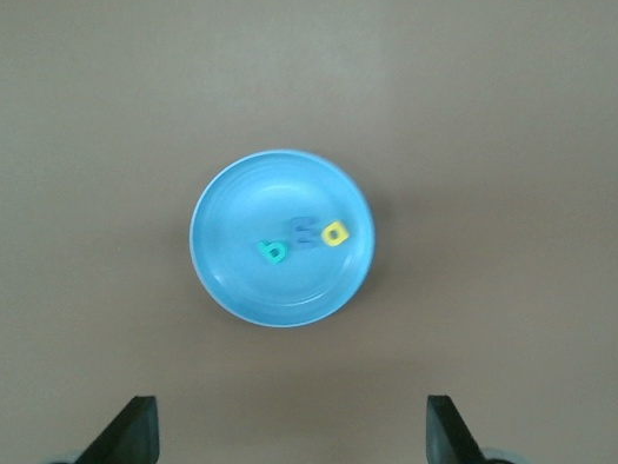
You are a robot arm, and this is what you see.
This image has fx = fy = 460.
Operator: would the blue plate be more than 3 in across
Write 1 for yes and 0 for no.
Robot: 1
